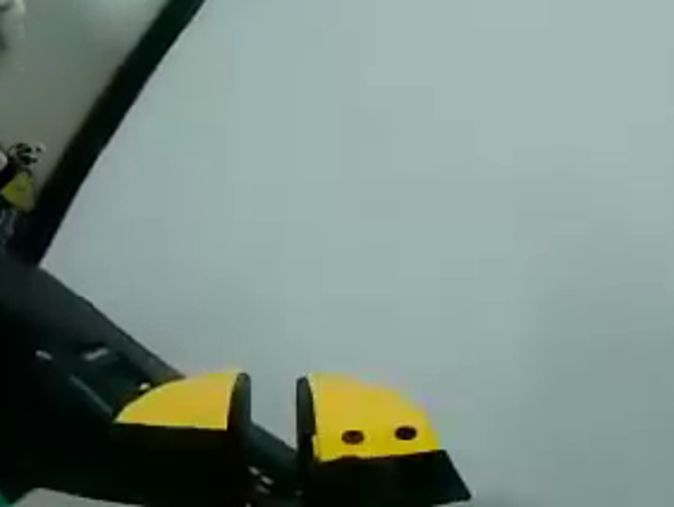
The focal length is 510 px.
- I want to know how far the spot at pixel (x=543, y=503) is from the camera. Answer in mm. Roughly is fine.
- 520 mm.
- Need depth of the spot at pixel (x=328, y=161) from the camera. Answer in mm. Roughly is fine.
- 751 mm.
- Which is farther out, the spot at pixel (x=572, y=393) or the spot at pixel (x=190, y=192)?
- The spot at pixel (x=190, y=192).
- Which of the spot at pixel (x=319, y=175) and the spot at pixel (x=605, y=359) is the camera farther from?
- The spot at pixel (x=319, y=175).
- From this vantage point, how far off is the spot at pixel (x=644, y=281) (mm)? Roughly is fine.
- 553 mm.
- Please estimate how far the spot at pixel (x=190, y=192) lies from the spot at pixel (x=572, y=393). Answer in mm. Roughly is fine.
- 652 mm.
